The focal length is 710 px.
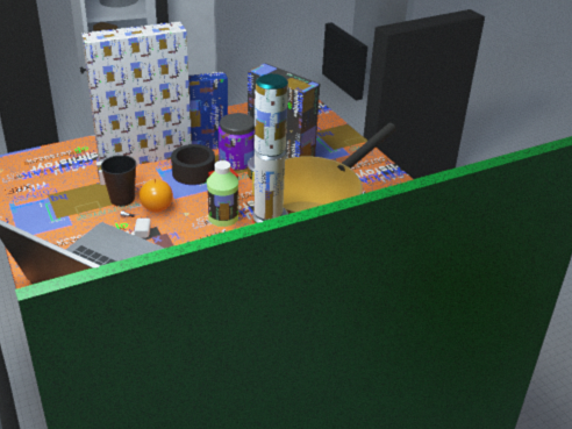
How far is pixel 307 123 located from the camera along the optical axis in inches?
61.54

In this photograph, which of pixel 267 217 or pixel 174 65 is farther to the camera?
pixel 174 65

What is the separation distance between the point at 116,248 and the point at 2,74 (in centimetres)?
164.2

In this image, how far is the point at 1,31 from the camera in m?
2.59

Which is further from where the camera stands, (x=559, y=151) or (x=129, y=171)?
(x=129, y=171)

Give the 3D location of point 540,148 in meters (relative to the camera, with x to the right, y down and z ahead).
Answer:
(0.378, -0.100, 1.093)

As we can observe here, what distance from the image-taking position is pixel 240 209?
59.51 inches

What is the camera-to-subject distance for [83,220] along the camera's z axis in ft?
4.79

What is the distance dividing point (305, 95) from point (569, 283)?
142.9 cm

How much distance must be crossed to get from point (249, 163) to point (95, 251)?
414mm

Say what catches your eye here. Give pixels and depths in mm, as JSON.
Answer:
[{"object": "cup", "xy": [120, 183], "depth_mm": 1458}, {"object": "jar", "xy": [236, 140], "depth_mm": 1579}, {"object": "box", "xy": [207, 107], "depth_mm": 1630}]

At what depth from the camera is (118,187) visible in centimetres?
146.6

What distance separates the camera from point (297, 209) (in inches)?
59.55

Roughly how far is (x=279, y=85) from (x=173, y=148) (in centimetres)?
57.8

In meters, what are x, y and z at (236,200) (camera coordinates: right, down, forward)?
(-0.101, -0.028, 1.444)

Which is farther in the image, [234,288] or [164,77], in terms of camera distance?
[164,77]

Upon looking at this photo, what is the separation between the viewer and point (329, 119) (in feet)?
6.04

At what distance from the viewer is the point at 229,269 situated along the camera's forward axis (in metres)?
0.91
